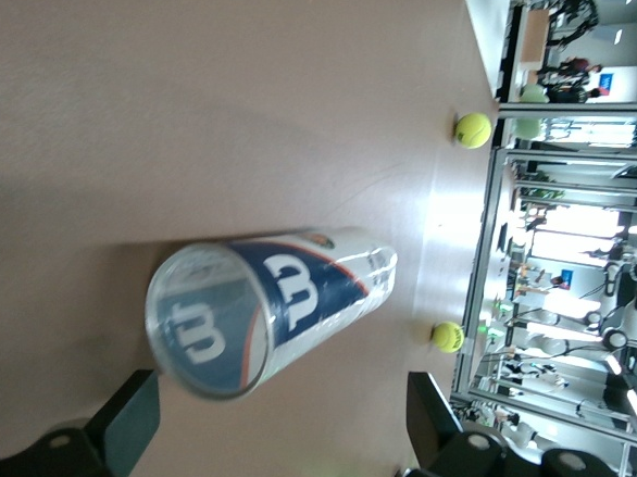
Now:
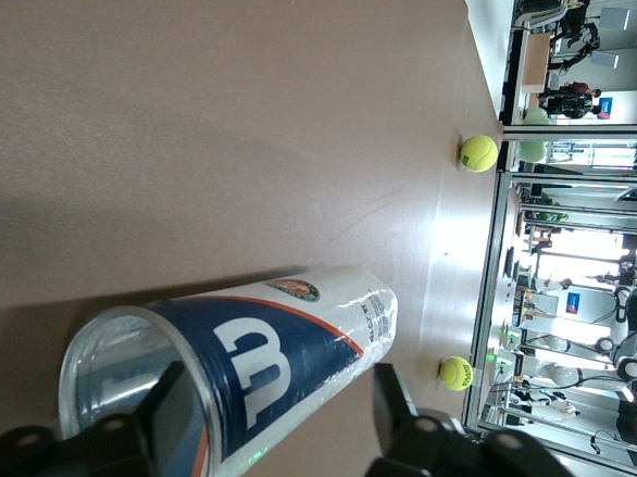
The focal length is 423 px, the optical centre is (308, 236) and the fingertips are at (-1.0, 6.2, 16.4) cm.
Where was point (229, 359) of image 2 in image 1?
[276, 281]
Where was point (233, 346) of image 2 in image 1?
[278, 272]
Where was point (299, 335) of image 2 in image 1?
[322, 271]
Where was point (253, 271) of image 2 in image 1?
[277, 228]
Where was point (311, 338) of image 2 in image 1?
[330, 274]
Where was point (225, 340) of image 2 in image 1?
[273, 268]
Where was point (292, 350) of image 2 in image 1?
[318, 281]
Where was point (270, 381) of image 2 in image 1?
[303, 300]
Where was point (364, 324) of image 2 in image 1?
[369, 273]
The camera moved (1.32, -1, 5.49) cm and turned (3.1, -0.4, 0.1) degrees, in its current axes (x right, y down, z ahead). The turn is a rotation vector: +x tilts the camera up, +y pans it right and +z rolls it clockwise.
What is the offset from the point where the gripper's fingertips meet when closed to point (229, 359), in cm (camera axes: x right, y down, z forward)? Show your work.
Match in image 1: (276, 281)
Lens distortion: small
Corrected for the turn = (276, 281) rotated by (-3.1, 0.4, -0.1) degrees = (279, 304)
Shift in y = 304 - 359 = -55 px
Pixels from centre = 304 - 236 = 68 px
Depth = (focal length * move down - pixels from centre * move ahead) / shift = (423 * (-1) - 68 * 5.49) / (-55) = (-423 - 373.32) / (-55) = -796.32 / (-55) = 14.5 cm
Right of the camera = (x - centre x) * depth / focal length = (229 - 308) * 14.5 / 423 = -2.7 cm
Down from the camera = (y - centre y) * depth / focal length = (359 - 236) * 14.5 / 423 = 4.2 cm
Offset = (right, down, depth) - fingertips = (-2.7, 4.2, 14.5) - (-1.0, 6.2, 16.4) = (-1.7, -2.0, -1.9) cm
Would closing now pinch that exact spot? no
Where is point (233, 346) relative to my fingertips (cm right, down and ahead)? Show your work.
Match in image 1: (278, 272)
Lens distortion: small
Corrected for the turn = (278, 272) rotated by (-3.1, 0.4, -0.1) degrees = (281, 295)
Shift in y = 295 - 346 = -51 px
Pixels from centre = 295 - 236 = 59 px
Depth = (focal length * move down - pixels from centre * move ahead) / shift = (423 * (-1) - 59 * 5.49) / (-51) = (-423 - 323.91) / (-51) = -746.91 / (-51) = 14.6 cm
Right of the camera = (x - centre x) * depth / focal length = (233 - 308) * 14.6 / 423 = -2.6 cm
Down from the camera = (y - centre y) * depth / focal length = (346 - 236) * 14.6 / 423 = 3.8 cm
Offset = (right, down, depth) - fingertips = (-2.6, 3.8, 14.6) - (-1.0, 6.2, 16.4) = (-1.6, -2.4, -1.8) cm
Would closing now pinch that exact spot? no
